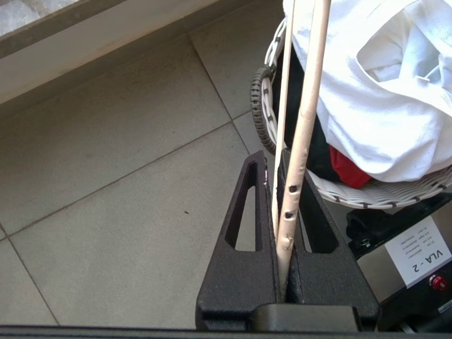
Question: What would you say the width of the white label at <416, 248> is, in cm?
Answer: 10.6 centimetres

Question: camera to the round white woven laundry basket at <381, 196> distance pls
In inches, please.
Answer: 19.2 inches

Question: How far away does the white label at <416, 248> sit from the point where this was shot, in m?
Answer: 0.565 metres

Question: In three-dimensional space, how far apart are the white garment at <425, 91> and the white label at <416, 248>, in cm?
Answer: 32.1 centimetres

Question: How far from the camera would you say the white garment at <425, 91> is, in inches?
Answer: 14.8 inches

